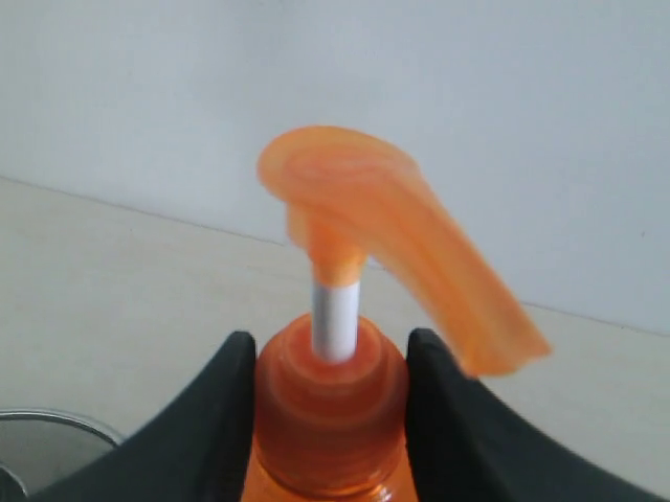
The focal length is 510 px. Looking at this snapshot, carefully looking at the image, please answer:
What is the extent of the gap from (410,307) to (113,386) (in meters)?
0.276

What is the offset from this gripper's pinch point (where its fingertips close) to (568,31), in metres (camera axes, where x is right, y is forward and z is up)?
(0.172, 0.260, 0.177)

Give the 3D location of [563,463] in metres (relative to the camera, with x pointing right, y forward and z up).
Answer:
(0.030, 0.069, -0.031)

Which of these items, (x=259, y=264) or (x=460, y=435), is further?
(x=259, y=264)

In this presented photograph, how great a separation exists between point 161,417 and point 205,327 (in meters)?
0.421

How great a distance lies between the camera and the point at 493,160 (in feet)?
1.487

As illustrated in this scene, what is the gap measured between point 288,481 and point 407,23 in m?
0.390

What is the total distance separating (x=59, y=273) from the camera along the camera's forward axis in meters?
0.553

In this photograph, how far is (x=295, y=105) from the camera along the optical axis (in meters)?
0.493

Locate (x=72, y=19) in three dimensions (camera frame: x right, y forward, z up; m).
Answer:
(-0.266, 0.532, 0.216)

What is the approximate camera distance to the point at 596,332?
19.25 inches

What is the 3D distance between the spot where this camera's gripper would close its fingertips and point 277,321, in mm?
382

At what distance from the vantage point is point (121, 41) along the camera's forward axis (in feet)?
1.720

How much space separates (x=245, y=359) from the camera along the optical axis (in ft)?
0.327

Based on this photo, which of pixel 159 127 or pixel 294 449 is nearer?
pixel 294 449

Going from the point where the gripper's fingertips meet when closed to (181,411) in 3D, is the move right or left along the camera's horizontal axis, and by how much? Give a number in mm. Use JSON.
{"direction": "left", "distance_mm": 23}

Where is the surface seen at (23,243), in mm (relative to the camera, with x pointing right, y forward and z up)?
(-358, 602, -14)

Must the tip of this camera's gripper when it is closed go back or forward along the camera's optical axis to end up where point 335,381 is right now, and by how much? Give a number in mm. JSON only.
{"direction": "back", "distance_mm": 24}

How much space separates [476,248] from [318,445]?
43.4 centimetres

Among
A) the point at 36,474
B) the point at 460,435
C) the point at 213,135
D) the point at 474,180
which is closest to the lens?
the point at 460,435

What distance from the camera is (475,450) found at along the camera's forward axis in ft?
0.236

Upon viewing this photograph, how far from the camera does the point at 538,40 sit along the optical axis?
1.278 ft

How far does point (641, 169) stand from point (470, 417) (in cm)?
41.0

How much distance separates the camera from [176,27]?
49.5 cm

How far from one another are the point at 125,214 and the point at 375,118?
0.371 metres

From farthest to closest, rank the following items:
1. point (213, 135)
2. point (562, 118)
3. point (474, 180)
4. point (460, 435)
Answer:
point (213, 135) → point (474, 180) → point (562, 118) → point (460, 435)
